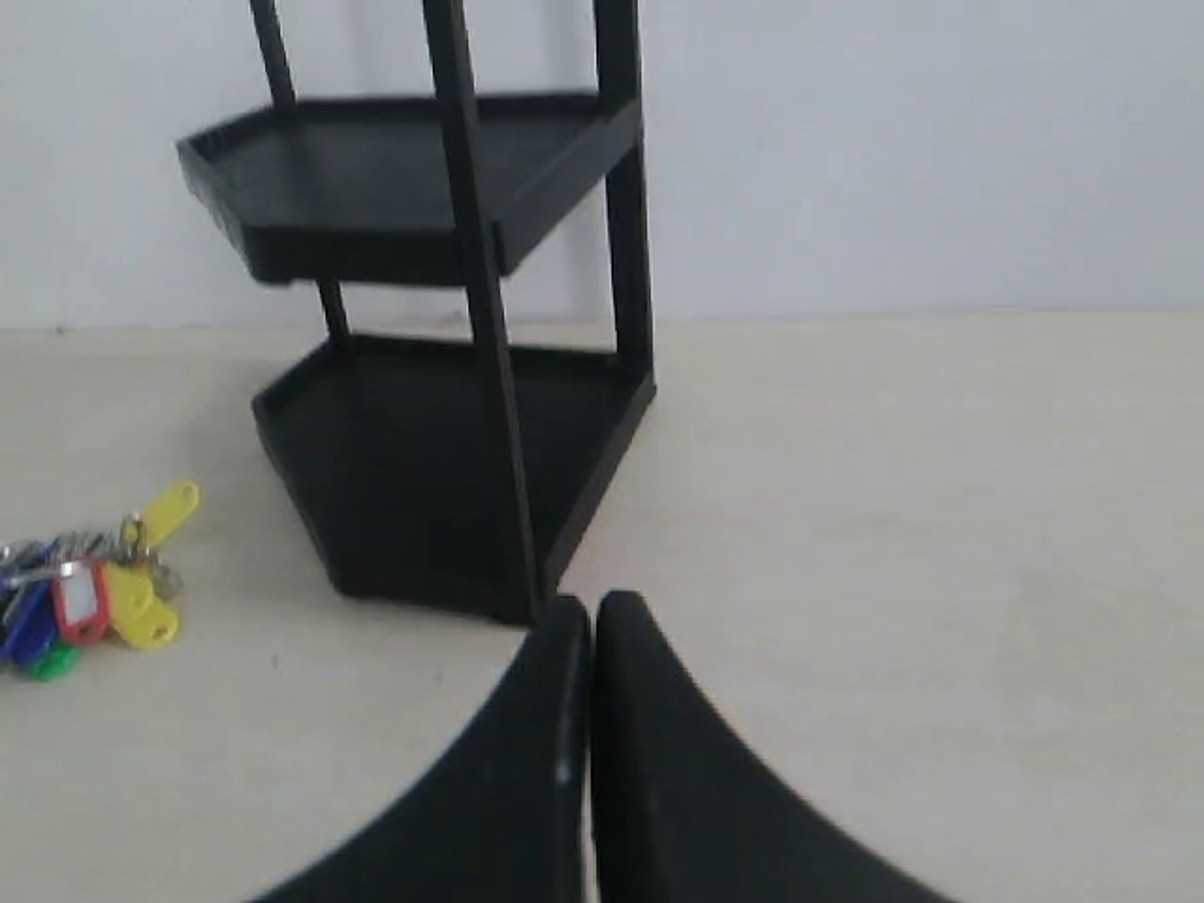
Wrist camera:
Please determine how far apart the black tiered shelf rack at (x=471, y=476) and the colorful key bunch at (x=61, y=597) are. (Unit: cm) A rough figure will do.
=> 20 centimeters.
